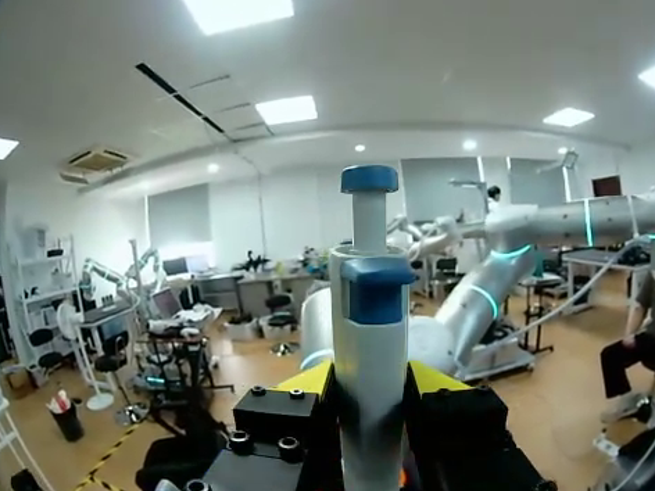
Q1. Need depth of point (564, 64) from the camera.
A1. Its depth is about 1.60 m.

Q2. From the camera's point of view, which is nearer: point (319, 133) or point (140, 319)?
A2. Point (140, 319) is nearer the lens.

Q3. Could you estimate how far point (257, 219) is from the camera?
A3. Looks like 5.32 m.

